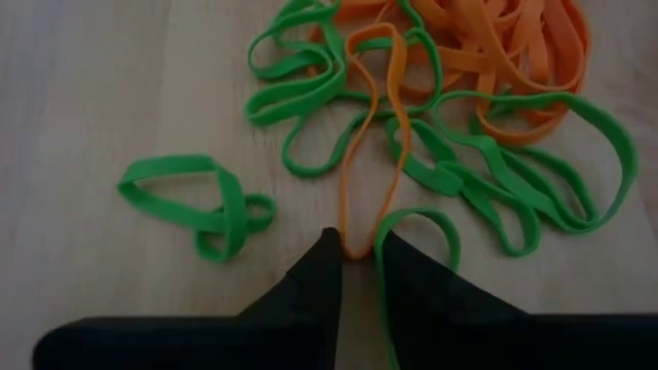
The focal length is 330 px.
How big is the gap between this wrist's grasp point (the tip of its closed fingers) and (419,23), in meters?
0.08

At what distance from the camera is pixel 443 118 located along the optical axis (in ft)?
0.35

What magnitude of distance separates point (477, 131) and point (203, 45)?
0.10m

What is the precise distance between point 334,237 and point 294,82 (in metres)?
0.05

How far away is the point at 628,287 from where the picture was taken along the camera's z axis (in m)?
0.09

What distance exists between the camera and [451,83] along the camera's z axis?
0.11 m

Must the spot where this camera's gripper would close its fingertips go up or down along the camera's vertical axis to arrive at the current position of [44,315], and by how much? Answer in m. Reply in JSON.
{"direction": "down", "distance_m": 0.017}

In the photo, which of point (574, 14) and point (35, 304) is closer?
point (35, 304)

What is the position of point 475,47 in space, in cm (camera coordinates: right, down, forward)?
(4.7, -4.5, 10.7)

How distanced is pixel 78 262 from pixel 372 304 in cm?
8.8

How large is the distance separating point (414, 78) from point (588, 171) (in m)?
0.06

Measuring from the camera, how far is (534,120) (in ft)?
0.35

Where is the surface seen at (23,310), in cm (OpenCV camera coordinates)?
(-8.8, 3.5, 9.5)

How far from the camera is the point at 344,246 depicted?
0.10m

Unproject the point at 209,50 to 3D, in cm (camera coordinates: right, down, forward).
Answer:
(-4.3, -4.9, 11.7)

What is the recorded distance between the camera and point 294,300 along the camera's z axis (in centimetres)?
6.3

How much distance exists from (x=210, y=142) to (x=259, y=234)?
0.04 metres

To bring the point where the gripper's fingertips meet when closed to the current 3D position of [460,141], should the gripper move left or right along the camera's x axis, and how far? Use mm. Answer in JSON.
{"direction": "right", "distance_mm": 29}

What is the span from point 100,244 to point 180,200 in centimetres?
2.7

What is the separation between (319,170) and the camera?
0.10 metres

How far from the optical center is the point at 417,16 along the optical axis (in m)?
0.12

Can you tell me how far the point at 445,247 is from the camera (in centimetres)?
9.7

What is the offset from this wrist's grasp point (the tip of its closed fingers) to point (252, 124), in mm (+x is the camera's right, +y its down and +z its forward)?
(-36, -40, 0)
